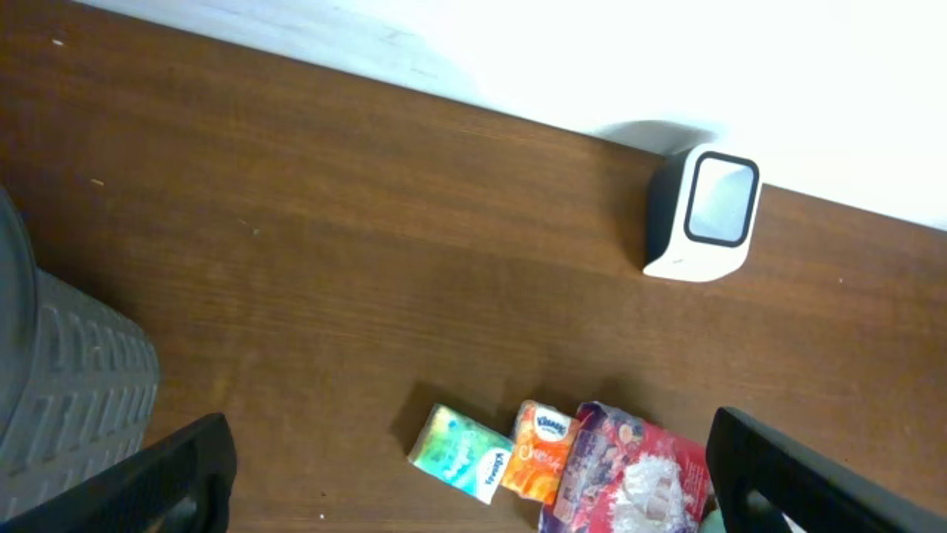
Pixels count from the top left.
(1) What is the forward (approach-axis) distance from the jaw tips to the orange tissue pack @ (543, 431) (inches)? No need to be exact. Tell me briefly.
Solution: Around 10 inches to go.
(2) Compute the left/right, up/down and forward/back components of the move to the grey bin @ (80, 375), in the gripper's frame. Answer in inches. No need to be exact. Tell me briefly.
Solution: It's 7 inches left, 3 inches down and 4 inches forward.
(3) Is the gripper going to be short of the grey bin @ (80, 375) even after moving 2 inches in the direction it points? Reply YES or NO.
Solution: YES.
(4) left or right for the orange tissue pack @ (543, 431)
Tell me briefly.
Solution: right
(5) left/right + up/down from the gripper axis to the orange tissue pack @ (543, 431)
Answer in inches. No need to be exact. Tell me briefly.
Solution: It's 2 inches right and 10 inches down.
